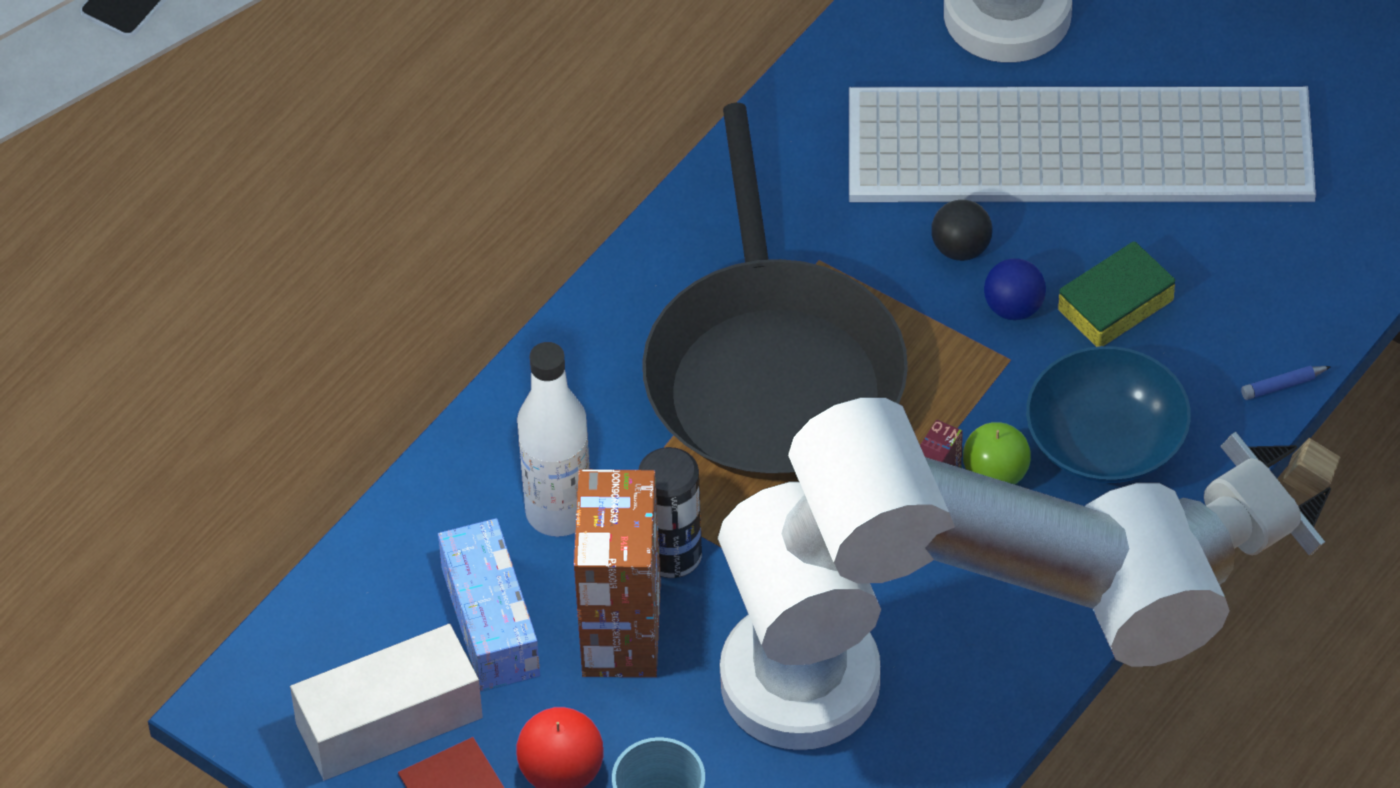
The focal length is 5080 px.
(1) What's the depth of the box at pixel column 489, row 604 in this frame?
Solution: 4.43 meters
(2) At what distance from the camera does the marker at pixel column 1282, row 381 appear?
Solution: 4.61 meters
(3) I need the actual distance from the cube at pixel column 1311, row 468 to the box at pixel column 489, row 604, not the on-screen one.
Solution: 0.72 meters
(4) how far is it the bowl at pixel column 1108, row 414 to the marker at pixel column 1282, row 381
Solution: 0.16 meters
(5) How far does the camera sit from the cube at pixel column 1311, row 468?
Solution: 4.42 meters
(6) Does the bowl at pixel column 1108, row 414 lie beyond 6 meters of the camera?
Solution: no
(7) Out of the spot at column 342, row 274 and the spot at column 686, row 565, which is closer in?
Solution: the spot at column 686, row 565
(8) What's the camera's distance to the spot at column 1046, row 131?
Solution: 4.78 meters
